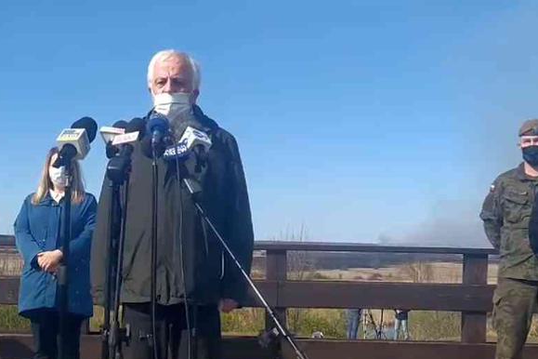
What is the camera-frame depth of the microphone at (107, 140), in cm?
276.2
